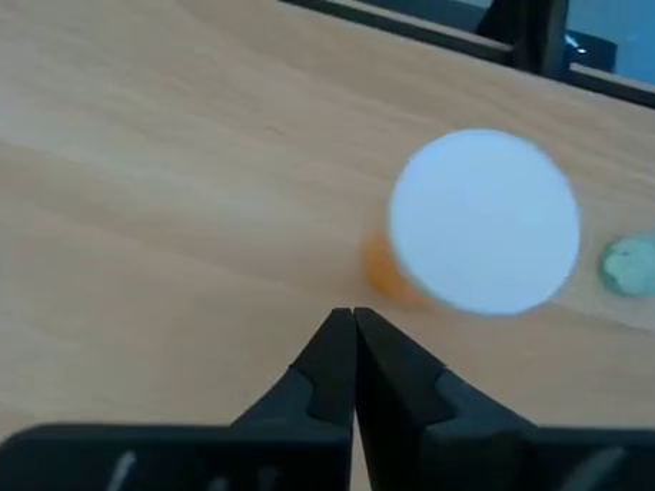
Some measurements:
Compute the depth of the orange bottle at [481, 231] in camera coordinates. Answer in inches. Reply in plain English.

Estimated at 4.0 inches.

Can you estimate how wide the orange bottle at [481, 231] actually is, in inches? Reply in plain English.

I'd put it at 1.7 inches.

